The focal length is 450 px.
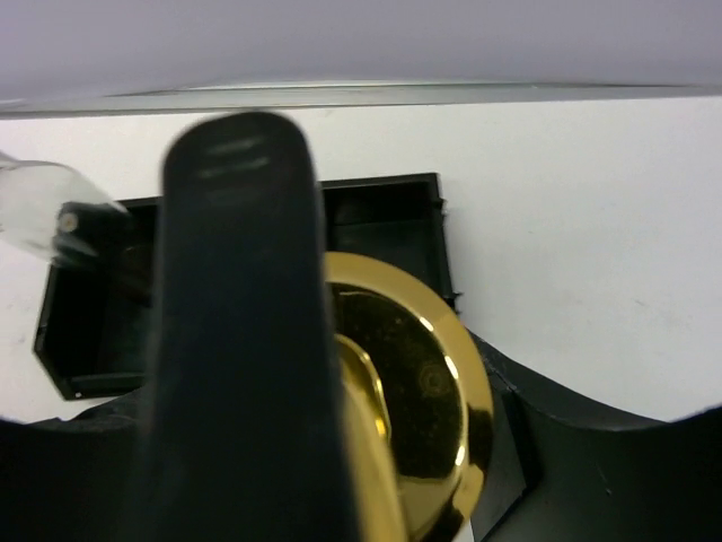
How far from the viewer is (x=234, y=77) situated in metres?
0.552

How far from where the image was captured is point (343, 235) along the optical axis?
0.474 meters

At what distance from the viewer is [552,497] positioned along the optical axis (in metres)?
0.061

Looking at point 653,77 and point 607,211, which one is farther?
point 653,77

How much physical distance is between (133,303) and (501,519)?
45.8 cm

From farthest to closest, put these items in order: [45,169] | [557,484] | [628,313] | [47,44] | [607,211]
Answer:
[47,44] → [607,211] → [628,313] → [45,169] → [557,484]

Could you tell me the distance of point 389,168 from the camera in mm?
500

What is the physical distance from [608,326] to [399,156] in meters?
0.278

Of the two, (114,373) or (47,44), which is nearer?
(114,373)

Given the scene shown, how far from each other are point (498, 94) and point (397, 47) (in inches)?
5.24

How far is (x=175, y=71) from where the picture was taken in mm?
545

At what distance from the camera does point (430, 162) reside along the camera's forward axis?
0.500m

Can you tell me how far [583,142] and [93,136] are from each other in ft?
1.921

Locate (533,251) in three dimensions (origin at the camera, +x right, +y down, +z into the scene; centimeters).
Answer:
(18.0, -1.8, 45.5)

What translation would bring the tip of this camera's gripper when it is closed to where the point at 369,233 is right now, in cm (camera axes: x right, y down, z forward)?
(1.3, -5.9, 32.2)

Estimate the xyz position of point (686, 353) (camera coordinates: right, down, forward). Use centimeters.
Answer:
(30.7, 7.9, 40.9)

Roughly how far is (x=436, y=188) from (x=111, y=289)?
353 mm

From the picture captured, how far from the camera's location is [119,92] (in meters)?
0.571

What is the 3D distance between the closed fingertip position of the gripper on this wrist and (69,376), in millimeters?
378

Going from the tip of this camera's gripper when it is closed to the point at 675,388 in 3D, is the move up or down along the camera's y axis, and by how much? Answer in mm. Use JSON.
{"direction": "down", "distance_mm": 88}

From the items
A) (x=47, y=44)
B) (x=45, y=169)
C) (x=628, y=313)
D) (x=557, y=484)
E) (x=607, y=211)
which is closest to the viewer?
(x=557, y=484)

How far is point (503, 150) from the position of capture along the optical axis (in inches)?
19.60

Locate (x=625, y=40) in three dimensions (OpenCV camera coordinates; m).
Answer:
(0.295, -0.251, 0.482)

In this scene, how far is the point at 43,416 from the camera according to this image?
1.426ft

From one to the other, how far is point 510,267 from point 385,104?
24.6 centimetres

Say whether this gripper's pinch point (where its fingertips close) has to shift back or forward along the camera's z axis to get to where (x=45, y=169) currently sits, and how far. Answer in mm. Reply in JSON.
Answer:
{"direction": "forward", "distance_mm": 141}
